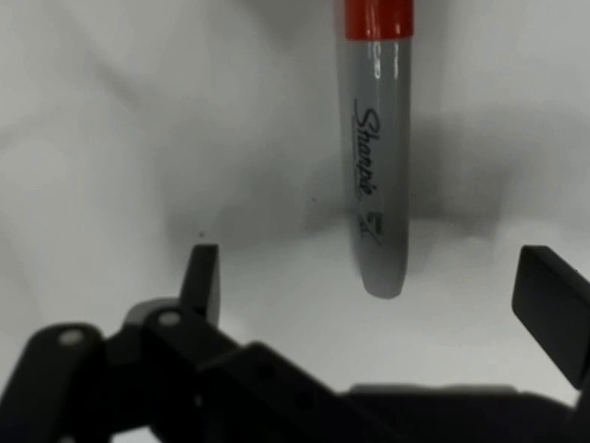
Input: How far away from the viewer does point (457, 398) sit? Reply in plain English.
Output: 0.097 metres, roughly.
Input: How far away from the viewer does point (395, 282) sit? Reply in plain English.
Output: 0.190 metres, roughly.
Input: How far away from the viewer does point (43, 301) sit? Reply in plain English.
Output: 0.209 metres, roughly.
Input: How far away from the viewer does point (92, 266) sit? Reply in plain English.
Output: 0.203 metres, roughly.
